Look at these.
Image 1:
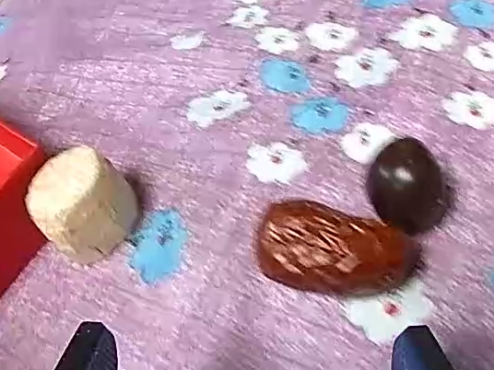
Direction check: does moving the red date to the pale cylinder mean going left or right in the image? Left
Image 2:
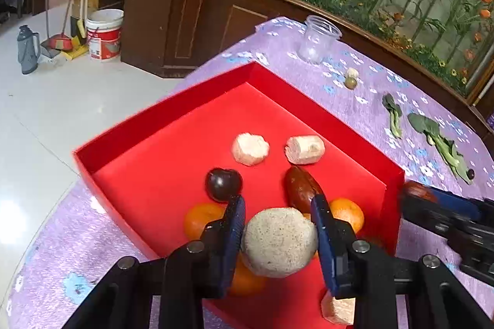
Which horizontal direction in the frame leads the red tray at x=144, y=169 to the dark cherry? Right
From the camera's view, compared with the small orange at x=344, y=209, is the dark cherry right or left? Left
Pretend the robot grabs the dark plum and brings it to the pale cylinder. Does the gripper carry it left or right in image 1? Left
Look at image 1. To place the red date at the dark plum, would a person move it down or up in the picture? Up
